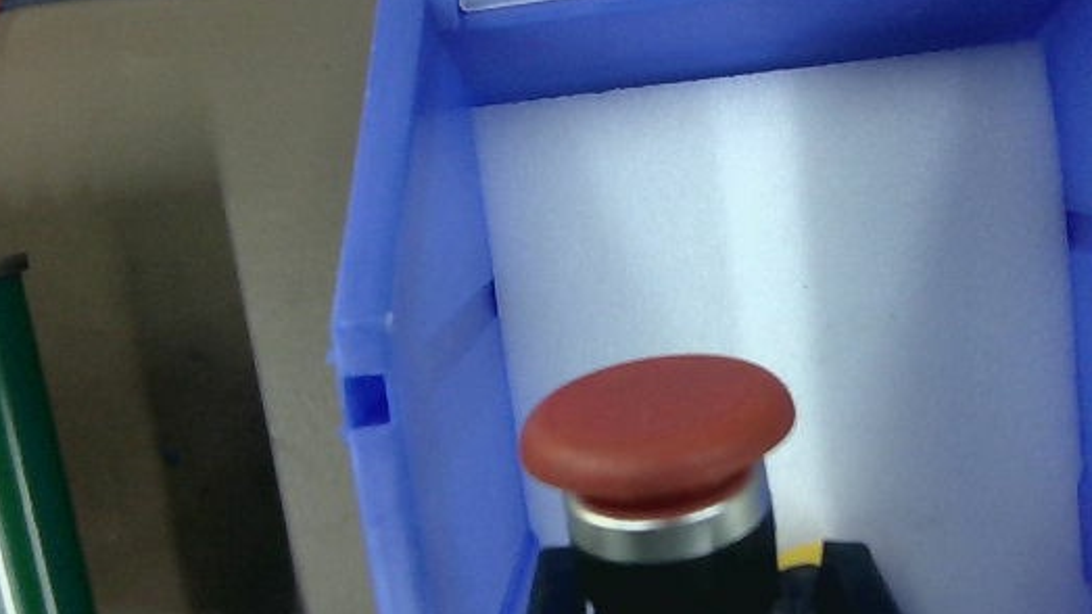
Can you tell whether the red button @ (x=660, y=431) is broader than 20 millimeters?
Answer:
Yes
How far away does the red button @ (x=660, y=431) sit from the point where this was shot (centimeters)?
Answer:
About 14.4 centimeters
